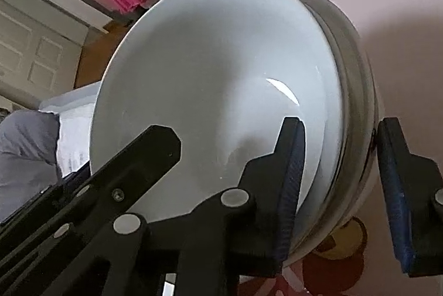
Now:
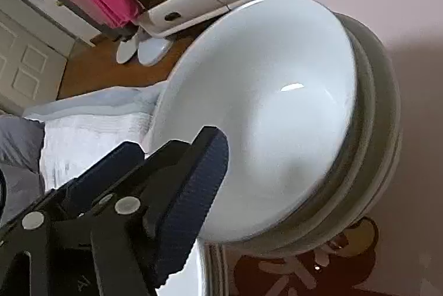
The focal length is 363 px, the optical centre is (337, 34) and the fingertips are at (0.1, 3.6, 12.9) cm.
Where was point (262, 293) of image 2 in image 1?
[251, 293]
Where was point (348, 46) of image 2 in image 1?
[314, 26]
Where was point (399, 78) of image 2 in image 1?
[393, 59]
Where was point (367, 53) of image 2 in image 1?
[334, 34]
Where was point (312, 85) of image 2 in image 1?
[278, 72]
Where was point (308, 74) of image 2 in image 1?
[272, 61]
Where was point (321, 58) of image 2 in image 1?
[285, 42]
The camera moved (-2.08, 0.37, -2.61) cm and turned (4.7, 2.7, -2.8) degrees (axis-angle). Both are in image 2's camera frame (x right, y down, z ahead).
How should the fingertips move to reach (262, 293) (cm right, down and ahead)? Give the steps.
Match in image 1: (251, 293)
Lens distortion: too large to triangulate
Depth by eye ≈ 18.8 cm
Right of the camera ≈ -4.9 cm
Down from the camera ≈ 16.8 cm
Offset = (right, down, depth) − fingertips = (-4.9, 16.8, 18.8) − (0.1, 3.6, 12.9) = (-5.0, 13.2, 5.9) cm
Between the fingers? no
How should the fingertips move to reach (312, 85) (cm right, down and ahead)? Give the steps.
Match in image 1: (278, 72)
Lens distortion: small
Corrected for the turn = (278, 72) rotated by (-4.7, -2.7, 2.8) degrees = (257, 99)
Shift in x = 257 − 312 = -55 px
Pixels from centre = 257 − 337 = -80 px
Depth = (focal length × move right − pixels from centre × move ahead) ÷ shift = (363 × (-2.08) − (-80) × (-2.61)) ÷ (-55) = (-755.04 − 208.8) ÷ (-55) = -963.84 ÷ (-55) = 17.5 cm
Right of the camera = (x − centre x) × depth ÷ focal length = (312 − 337) × 17.5 ÷ 363 = -1.2 cm
Down from the camera = (y − centre y) × depth ÷ focal length = (85 − 34) × 17.5 ÷ 363 = 2.5 cm
Offset = (right, down, depth) − fingertips = (-1.2, 2.5, 17.5) − (0.1, 3.6, 12.9) = (-1.3, -1.1, 4.6) cm
Between the fingers? no
